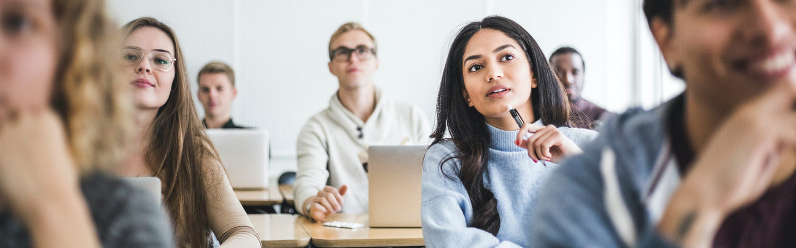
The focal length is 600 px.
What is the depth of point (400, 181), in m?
2.096
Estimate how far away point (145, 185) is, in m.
1.203
